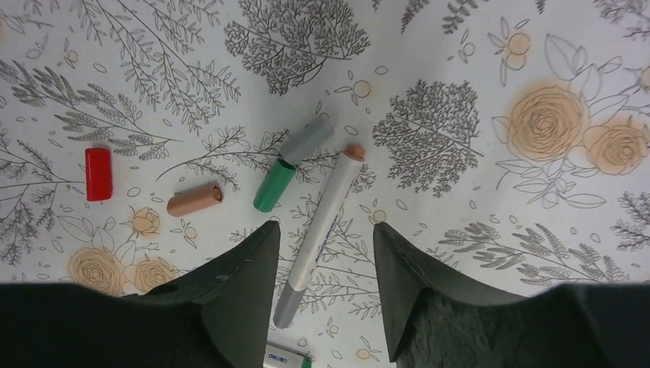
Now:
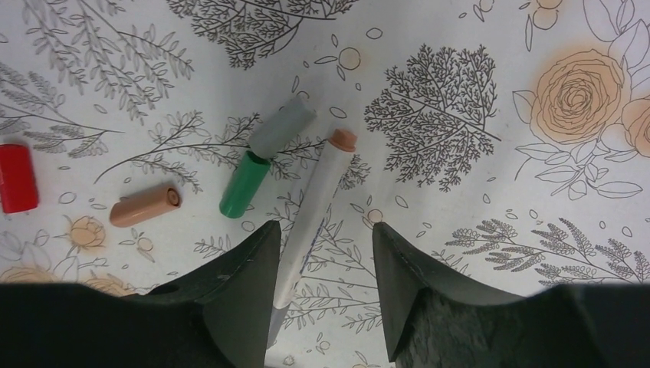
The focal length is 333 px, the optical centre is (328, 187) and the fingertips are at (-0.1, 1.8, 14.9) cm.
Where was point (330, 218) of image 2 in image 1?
[342, 216]
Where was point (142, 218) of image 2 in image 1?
[191, 210]
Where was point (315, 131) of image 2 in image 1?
[332, 144]
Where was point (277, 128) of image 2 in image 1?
[302, 141]
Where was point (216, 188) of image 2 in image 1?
[251, 188]
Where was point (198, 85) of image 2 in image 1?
[243, 106]
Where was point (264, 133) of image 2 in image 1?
[293, 144]
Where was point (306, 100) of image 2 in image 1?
[326, 119]
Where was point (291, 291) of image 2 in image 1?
[308, 277]
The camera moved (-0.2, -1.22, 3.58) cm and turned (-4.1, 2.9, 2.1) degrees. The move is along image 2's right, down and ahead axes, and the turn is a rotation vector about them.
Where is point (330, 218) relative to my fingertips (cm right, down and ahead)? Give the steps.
Same point in image 1: (342, 216)
Lens distortion: small
Without the rotation = (342, 216) rotated by (4.1, -2.9, -2.1) degrees = (326, 192)
Disparity in y = 192 - 218 = -26 px
Pixels from centre = 192 - 187 = 5 px
Depth = (focal length · move down - pixels from centre · move ahead) / disparity = (333 · (-1.22) - 5 · 3.58) / (-26) = (-406.26 - 17.9) / (-26) = -424.16 / (-26) = 16.3 cm
Right of the camera = (x - centre x) · depth / focal length = (330 - 328) · 16.3 / 333 = 0.1 cm
Down from the camera = (y - centre y) · depth / focal length = (218 - 187) · 16.3 / 333 = 1.5 cm
From the fingertips = (right, down, depth) - fingertips = (0.1, 1.5, 16.3) - (-0.1, 1.8, 14.9) = (0.2, -0.3, 1.4) cm
Between the fingers? maybe
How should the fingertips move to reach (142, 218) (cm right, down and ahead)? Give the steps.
Same point in image 1: (191, 210)
Lens distortion: small
Without the rotation = (191, 210) rotated by (4.1, -2.9, -2.1) degrees = (172, 192)
Disparity in x = 172 - 142 = 30 px
Pixels from centre = 172 - 328 = -156 px
Depth = (focal length · move right - pixels from centre · move ahead) / disparity = (333 · (-0.2) - (-156) · 3.58) / 30 = (-66.6 - (-558.48)) / 30 = 491.88 / 30 = 16.4 cm
Right of the camera = (x - centre x) · depth / focal length = (142 - 328) · 16.4 / 333 = -9.2 cm
Down from the camera = (y - centre y) · depth / focal length = (218 - 187) · 16.4 / 333 = 1.5 cm
From the fingertips = (right, down, depth) - fingertips = (-9.2, 1.5, 16.4) - (-0.1, 1.8, 14.9) = (-9.1, -0.3, 1.5) cm
Between the fingers? no
